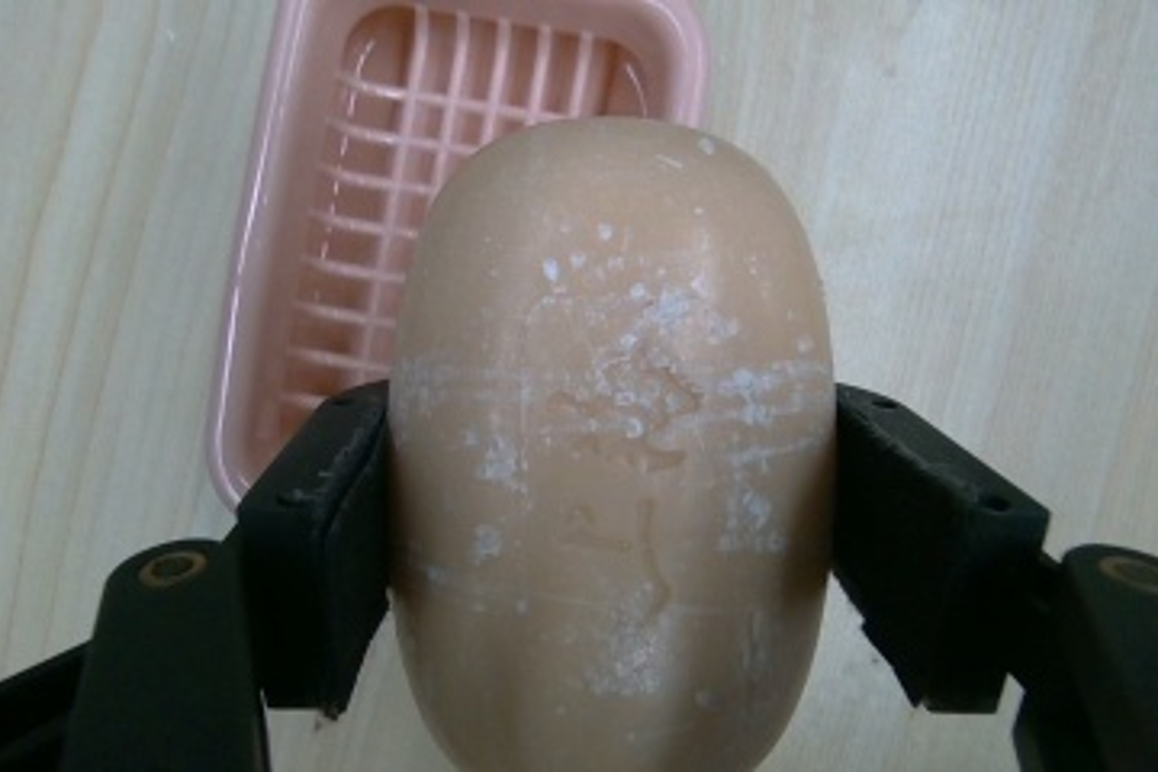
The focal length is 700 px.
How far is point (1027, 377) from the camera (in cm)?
16.3
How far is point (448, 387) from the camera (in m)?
0.077
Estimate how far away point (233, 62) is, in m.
0.166
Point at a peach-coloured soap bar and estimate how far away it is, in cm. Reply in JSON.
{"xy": [612, 374], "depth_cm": 7.3}
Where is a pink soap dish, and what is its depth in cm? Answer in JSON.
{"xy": [403, 82], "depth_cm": 15.1}
